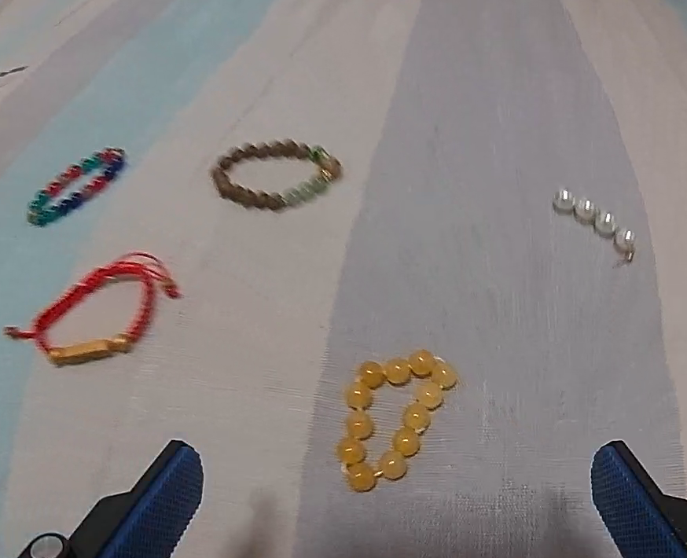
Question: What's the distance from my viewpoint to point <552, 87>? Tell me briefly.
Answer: 30 centimetres, roughly.

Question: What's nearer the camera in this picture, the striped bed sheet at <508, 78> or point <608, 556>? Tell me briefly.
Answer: Point <608, 556>, it seems.

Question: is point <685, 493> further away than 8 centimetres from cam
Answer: Yes

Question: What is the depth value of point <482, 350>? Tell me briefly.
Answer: About 19 centimetres from the camera.

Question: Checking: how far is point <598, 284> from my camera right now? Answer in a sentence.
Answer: Point <598, 284> sits about 20 centimetres away.

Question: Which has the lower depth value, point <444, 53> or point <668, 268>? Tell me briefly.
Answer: Point <668, 268>, it seems.

